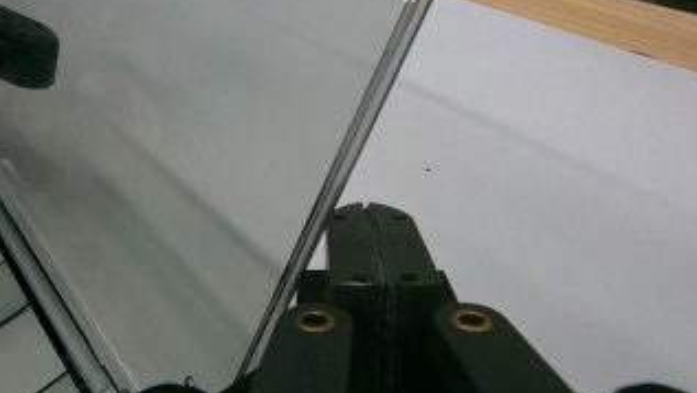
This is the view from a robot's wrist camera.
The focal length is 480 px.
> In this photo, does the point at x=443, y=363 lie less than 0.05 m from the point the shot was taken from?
No
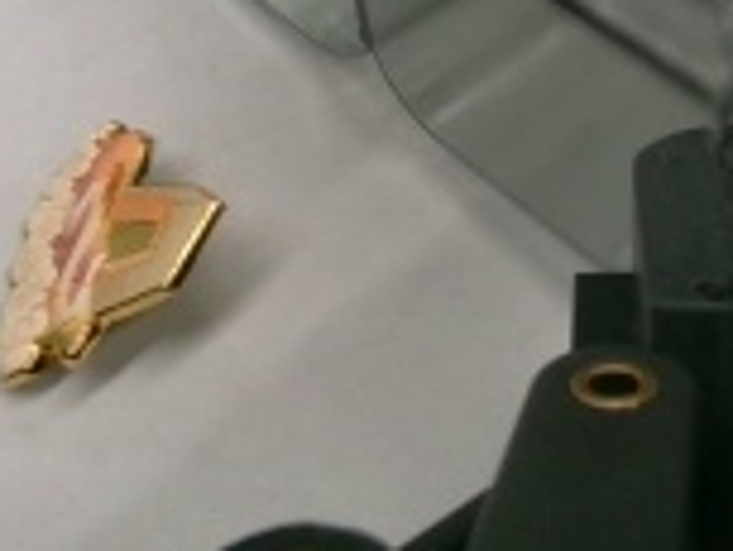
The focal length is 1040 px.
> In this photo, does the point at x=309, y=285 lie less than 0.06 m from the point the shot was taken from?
No
